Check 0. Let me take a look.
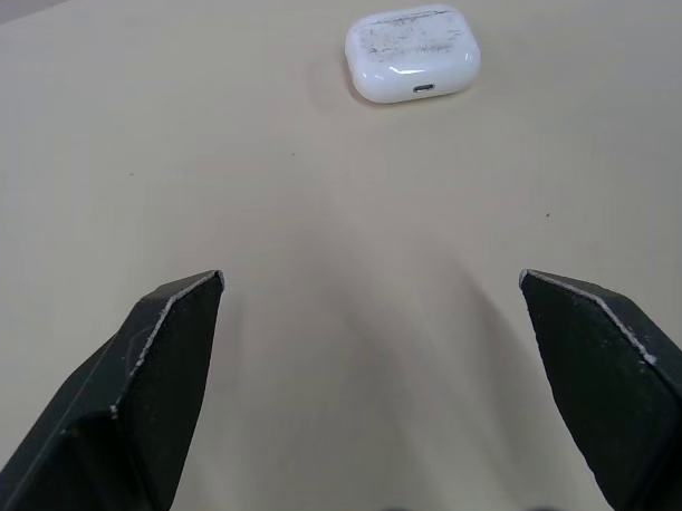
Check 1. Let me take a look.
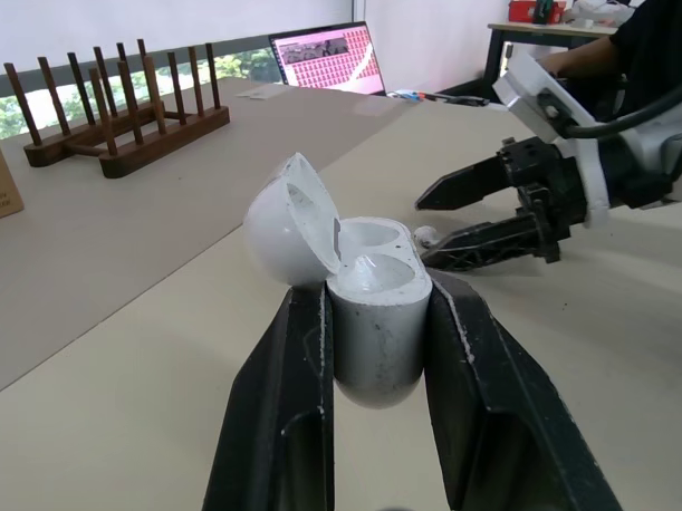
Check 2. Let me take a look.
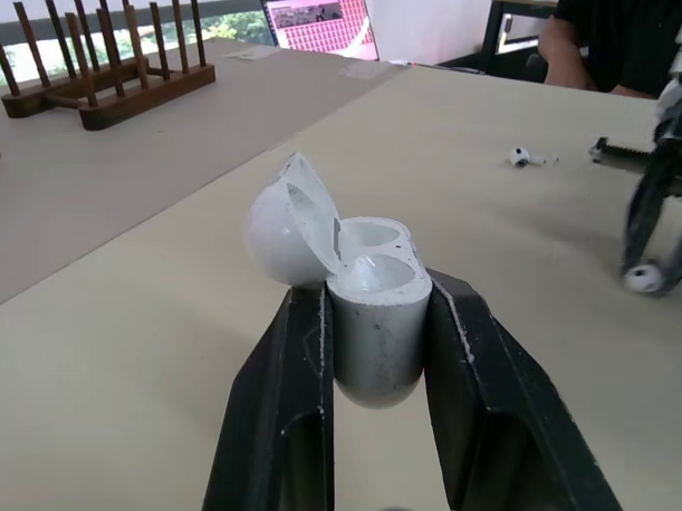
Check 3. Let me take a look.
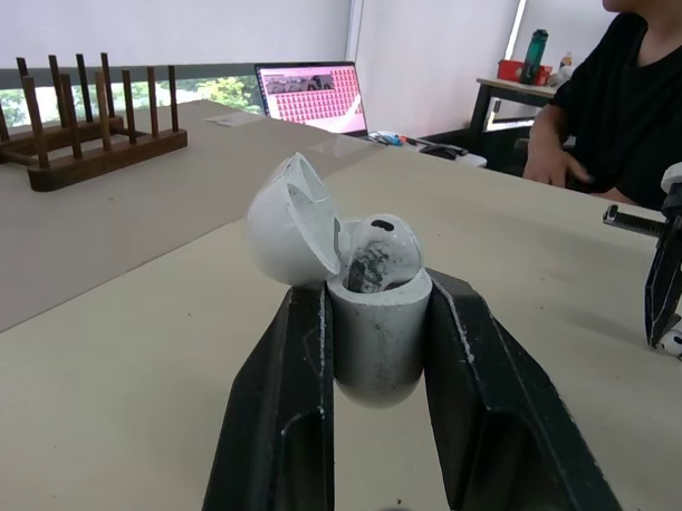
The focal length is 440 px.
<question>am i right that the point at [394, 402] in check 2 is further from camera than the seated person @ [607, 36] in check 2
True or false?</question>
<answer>false</answer>
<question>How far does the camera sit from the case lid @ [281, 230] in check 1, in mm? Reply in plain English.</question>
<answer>Somewhere near 78 millimeters.</answer>
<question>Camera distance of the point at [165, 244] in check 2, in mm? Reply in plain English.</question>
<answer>The point at [165, 244] in check 2 sits about 249 millimeters away.</answer>
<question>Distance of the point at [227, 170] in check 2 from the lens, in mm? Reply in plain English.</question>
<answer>Depth: 333 millimeters.</answer>
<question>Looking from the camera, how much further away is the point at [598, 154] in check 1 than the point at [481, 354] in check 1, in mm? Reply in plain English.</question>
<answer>Around 180 millimeters, I think.</answer>
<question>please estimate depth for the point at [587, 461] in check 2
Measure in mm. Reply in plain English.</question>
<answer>It's roughly 57 millimeters from the lens.</answer>
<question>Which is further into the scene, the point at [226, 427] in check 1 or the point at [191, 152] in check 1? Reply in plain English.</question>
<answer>My answer is the point at [191, 152] in check 1.</answer>
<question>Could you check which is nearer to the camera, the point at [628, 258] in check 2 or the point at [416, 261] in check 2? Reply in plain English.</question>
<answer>The point at [416, 261] in check 2, I think.</answer>
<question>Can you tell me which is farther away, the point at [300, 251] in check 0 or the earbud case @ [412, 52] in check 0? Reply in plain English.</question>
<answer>I think the earbud case @ [412, 52] in check 0.</answer>
